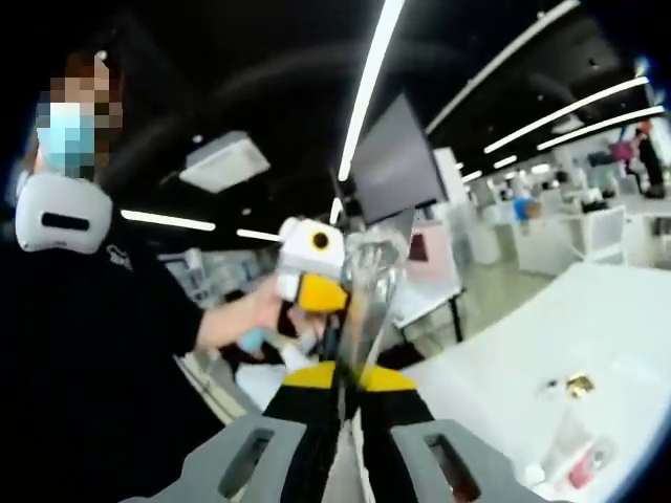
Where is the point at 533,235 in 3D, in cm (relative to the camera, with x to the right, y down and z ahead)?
(213.5, -31.3, 190.6)

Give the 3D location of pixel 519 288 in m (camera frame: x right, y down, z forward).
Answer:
(2.022, 0.313, 2.054)

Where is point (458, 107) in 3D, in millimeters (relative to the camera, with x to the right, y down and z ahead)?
(1747, -2465, 2574)

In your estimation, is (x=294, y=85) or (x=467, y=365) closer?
(x=467, y=365)

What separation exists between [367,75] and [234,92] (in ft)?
3.98

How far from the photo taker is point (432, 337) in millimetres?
1890

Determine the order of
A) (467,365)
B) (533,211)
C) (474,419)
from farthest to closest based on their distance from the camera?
1. (533,211)
2. (467,365)
3. (474,419)

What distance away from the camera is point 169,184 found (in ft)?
7.35

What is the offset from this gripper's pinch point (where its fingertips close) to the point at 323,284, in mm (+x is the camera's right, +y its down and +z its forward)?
(-29, -40, 29)

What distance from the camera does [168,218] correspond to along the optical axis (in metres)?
2.74

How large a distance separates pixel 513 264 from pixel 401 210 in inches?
123.60

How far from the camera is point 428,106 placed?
265.4 centimetres

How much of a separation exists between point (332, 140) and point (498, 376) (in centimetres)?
337.8

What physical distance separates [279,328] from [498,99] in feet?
13.84

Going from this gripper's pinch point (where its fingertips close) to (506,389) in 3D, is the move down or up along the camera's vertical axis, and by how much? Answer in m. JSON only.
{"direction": "down", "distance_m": 0.222}

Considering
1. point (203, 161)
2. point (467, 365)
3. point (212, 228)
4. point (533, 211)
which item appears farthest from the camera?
point (212, 228)

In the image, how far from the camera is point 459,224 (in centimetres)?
361.9

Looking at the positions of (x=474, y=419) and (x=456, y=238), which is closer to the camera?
(x=474, y=419)

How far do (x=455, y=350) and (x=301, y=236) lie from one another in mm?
572

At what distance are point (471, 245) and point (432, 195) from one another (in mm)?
3372

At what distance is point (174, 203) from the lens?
9.002ft

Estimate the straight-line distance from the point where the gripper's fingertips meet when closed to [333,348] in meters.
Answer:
0.04

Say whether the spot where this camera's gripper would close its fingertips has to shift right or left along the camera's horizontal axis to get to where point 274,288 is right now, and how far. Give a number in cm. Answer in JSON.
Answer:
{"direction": "left", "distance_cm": 10.8}

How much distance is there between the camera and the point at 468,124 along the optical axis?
10.183 ft

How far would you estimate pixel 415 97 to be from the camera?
240.0 centimetres

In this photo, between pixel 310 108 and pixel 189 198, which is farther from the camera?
pixel 189 198

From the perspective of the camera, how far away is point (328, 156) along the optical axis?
3409 mm
